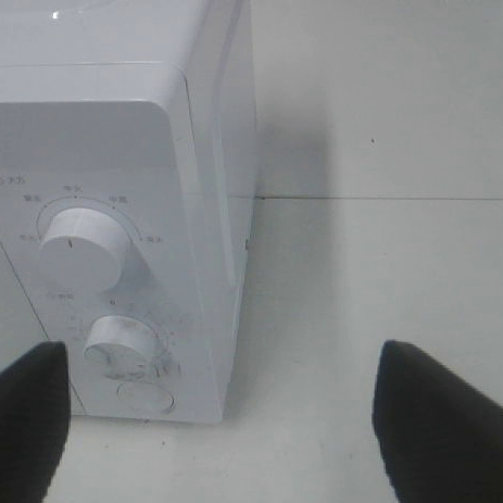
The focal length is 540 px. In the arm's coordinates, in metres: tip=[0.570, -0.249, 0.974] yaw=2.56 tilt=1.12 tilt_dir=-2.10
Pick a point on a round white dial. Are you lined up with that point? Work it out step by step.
Round white dial: pixel (85, 247)
Going straight down, the gripper lands: below the image
Gap right in the image ~ -0.061 m
Gap up in the image ~ 0.096 m
Image right, in the arm's axes = (cos(yaw), sin(yaw)) = (cos(2.56), sin(2.56)) = (-0.836, 0.549)
Image up, in the arm's axes = (-sin(yaw), cos(yaw)) = (-0.549, -0.836)
Move = gap right * image right + gap up * image up = -0.061 * (-0.836, 0.549) + 0.096 * (-0.549, -0.836) = (-0.002, -0.114) m
New position = tip + move = (0.570, -0.249) + (-0.002, -0.114) = (0.568, -0.363) m
Distance to move = sqrt((-0.002)**2 + (-0.114)**2) = 0.114 m
Lined up (within 0.02 m)? 0.114 >= 0.02, so no
